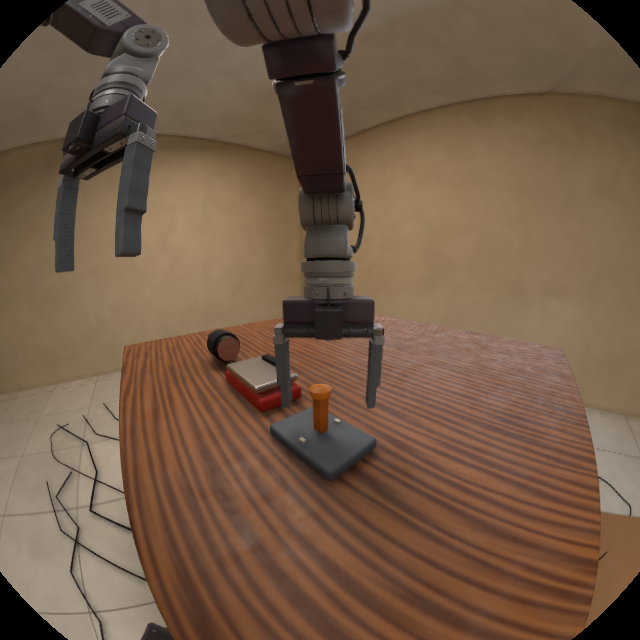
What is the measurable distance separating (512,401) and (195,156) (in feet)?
11.663

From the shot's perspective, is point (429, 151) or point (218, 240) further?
point (218, 240)

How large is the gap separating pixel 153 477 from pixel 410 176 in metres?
2.852

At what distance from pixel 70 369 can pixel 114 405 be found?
108.5 cm

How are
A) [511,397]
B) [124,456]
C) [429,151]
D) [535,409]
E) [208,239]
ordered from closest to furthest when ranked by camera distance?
[124,456] → [535,409] → [511,397] → [429,151] → [208,239]

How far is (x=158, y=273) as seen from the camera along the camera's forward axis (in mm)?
2365

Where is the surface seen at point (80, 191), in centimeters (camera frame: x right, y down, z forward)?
(-261.7, -140.4, 148.4)

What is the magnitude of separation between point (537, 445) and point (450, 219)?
2.254 m

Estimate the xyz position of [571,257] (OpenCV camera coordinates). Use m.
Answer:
(2.027, -0.504, 1.182)

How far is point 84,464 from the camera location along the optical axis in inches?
31.43

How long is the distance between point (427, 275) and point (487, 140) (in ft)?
5.045

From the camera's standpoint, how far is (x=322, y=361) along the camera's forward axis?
68.6 centimetres

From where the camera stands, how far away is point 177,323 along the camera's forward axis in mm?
2612

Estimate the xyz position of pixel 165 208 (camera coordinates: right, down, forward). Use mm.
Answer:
(-1801, -1300, 2262)

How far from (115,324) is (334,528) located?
2983 millimetres

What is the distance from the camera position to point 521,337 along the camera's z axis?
1.632 metres

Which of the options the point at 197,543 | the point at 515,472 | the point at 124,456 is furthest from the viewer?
the point at 124,456

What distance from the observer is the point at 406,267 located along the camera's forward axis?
2432 millimetres

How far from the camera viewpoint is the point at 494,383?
48.2 cm

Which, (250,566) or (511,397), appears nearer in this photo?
(250,566)

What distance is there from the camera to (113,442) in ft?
3.534

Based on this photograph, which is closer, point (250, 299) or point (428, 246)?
point (428, 246)

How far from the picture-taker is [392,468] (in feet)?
0.922
